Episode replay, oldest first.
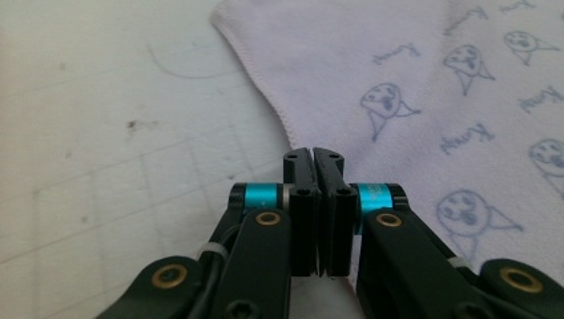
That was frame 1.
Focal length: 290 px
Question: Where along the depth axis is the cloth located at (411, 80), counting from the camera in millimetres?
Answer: 151

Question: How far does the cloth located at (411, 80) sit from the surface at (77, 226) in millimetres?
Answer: 164

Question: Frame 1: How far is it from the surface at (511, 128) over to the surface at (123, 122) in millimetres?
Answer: 182

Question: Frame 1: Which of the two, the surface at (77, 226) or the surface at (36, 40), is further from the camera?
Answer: surface at (36, 40)

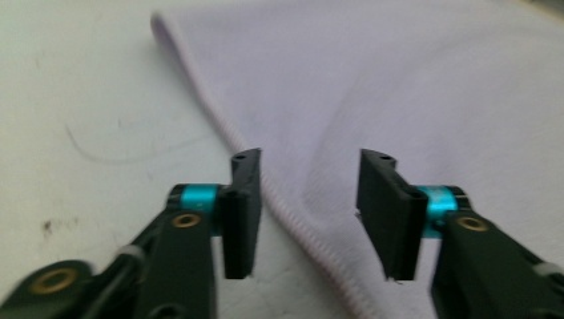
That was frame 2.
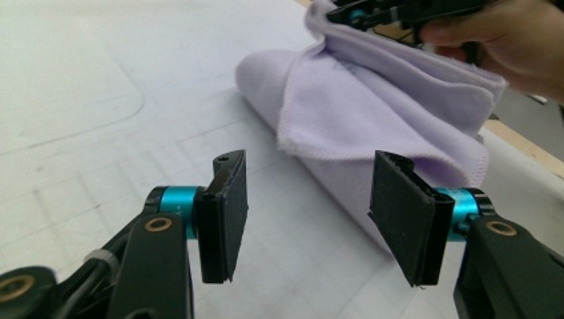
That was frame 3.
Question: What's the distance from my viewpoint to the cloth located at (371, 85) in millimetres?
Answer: 213

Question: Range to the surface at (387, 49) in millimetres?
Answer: 211

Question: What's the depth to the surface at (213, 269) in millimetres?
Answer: 75

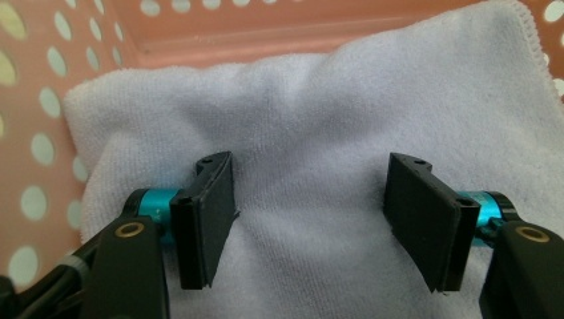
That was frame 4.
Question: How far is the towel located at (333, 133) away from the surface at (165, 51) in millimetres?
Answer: 112

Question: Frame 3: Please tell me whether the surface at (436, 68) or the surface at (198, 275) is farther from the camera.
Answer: surface at (436, 68)

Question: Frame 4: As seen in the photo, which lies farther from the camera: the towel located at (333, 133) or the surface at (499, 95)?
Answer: surface at (499, 95)

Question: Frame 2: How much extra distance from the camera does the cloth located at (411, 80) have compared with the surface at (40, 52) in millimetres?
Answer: 38

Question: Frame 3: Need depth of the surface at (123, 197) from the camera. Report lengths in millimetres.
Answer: 158

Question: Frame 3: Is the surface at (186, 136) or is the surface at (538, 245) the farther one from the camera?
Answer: surface at (186, 136)

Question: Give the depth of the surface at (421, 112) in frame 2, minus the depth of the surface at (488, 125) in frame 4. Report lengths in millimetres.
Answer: 62

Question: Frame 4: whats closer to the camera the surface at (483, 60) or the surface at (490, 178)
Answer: surface at (490, 178)

